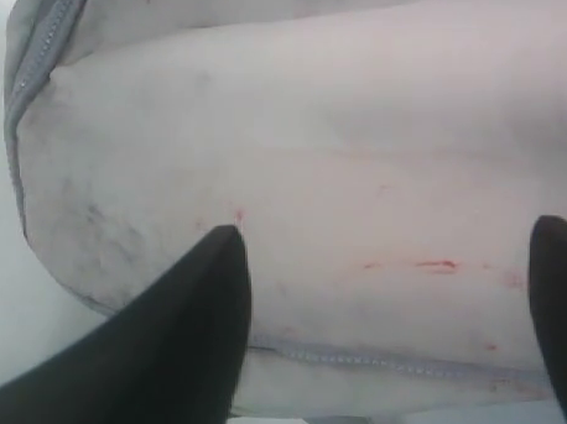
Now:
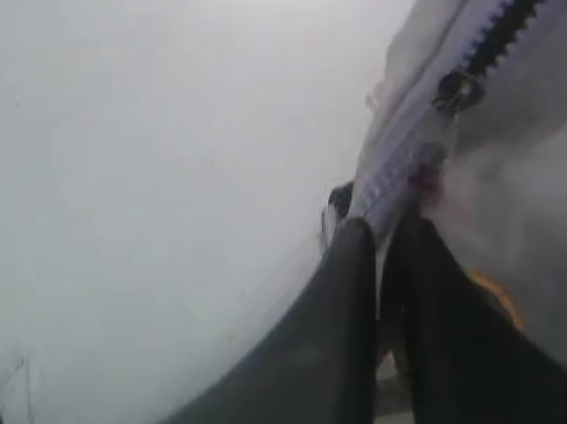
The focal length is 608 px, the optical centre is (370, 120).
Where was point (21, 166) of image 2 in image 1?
out of view
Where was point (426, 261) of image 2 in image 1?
on the gripper
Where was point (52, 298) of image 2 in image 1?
out of view
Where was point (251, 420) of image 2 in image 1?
on the gripper
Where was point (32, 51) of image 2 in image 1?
out of view
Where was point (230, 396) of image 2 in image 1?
on the gripper
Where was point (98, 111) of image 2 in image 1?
out of view
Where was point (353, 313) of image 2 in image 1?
on the gripper
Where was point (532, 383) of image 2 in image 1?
on the gripper
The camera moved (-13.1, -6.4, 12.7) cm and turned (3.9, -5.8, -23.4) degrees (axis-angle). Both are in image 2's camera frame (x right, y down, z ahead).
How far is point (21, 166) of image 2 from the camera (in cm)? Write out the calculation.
Same point in image 1: out of view, so can't triangulate
Estimated depth ≈ 51.1 cm
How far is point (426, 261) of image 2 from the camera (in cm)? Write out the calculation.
Same point in image 1: it moves with the camera, so can't triangulate
Estimated depth ≈ 9.8 cm
